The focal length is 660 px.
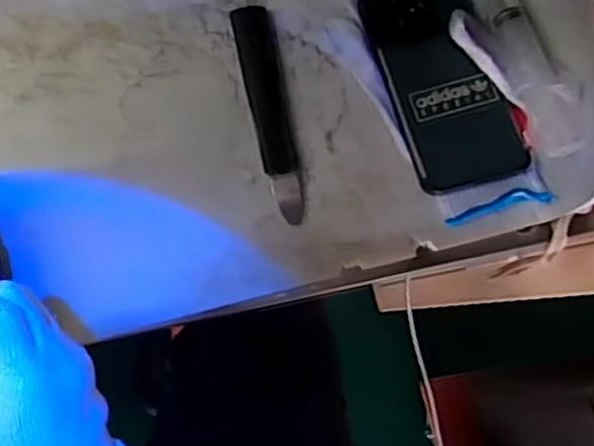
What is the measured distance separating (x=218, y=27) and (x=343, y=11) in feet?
0.324

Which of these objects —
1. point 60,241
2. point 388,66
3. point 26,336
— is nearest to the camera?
point 26,336

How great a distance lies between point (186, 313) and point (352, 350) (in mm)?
764

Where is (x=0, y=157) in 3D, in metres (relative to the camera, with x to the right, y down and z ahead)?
(-0.226, -0.049, 0.473)

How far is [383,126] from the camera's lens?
1.712 feet

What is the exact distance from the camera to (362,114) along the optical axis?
0.522 m

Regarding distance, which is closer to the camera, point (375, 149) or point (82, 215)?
point (82, 215)

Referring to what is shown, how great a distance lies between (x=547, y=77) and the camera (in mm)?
506

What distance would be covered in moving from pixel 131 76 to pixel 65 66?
5.3 cm

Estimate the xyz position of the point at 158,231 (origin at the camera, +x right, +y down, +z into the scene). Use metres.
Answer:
(-0.103, 0.006, 0.480)

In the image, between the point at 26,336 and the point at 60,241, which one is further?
the point at 60,241

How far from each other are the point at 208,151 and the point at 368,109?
0.127 m

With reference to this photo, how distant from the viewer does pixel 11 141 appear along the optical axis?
47.4 cm

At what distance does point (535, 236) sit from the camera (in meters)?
0.548

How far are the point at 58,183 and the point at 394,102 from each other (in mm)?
260

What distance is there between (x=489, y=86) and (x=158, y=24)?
252mm

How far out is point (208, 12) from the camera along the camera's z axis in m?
0.511

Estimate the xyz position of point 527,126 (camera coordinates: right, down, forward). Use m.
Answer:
(0.161, -0.071, 0.515)

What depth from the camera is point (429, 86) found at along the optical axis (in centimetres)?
52.0

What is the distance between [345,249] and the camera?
1.653ft

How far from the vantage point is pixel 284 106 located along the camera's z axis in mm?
506

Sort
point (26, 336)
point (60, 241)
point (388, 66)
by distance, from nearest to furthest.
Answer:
point (26, 336) → point (60, 241) → point (388, 66)

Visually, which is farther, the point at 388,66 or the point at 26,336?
the point at 388,66
